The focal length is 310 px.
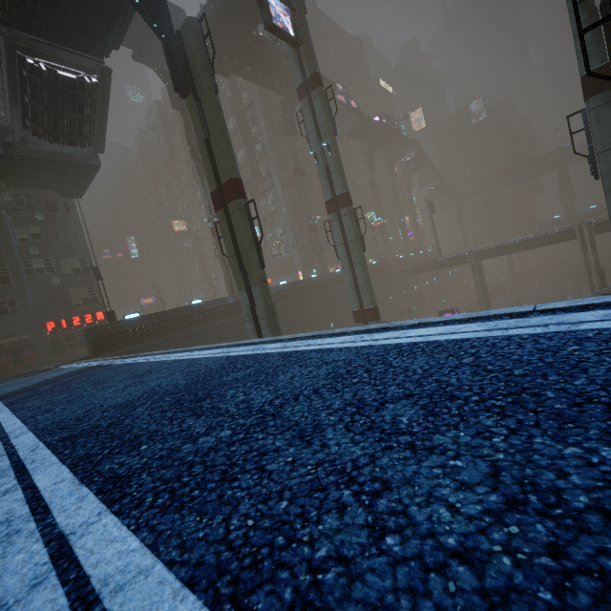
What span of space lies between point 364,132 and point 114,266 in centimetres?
6552

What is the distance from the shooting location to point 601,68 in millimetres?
13641

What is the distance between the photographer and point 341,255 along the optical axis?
24453 millimetres

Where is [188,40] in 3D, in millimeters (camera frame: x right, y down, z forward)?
(-5814, -13170, 15188)

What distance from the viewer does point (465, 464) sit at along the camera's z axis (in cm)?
122

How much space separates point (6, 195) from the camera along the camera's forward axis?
1037 inches

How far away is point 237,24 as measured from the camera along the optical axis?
3175 centimetres

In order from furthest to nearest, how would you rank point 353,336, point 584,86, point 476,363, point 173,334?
point 173,334, point 584,86, point 353,336, point 476,363

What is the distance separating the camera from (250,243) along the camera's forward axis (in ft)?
51.1

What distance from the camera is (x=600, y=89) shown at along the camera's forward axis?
45.3 ft

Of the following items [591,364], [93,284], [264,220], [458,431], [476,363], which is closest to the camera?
[458,431]

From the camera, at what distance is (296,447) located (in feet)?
5.58

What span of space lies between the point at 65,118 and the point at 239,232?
13828 millimetres

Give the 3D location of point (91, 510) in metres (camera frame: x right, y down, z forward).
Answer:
(-1.12, 1.07, 1.60)

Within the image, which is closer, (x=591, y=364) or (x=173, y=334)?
(x=591, y=364)

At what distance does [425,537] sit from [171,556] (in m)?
0.92

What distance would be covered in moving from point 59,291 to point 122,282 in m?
53.6

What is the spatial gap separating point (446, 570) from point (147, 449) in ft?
6.86

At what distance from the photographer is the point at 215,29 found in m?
31.7

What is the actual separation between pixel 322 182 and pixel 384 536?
2548cm

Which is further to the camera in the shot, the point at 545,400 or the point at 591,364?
the point at 591,364

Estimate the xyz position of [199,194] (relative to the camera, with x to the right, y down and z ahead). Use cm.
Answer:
(-2365, -2471, 6788)

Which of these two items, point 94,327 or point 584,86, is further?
point 94,327
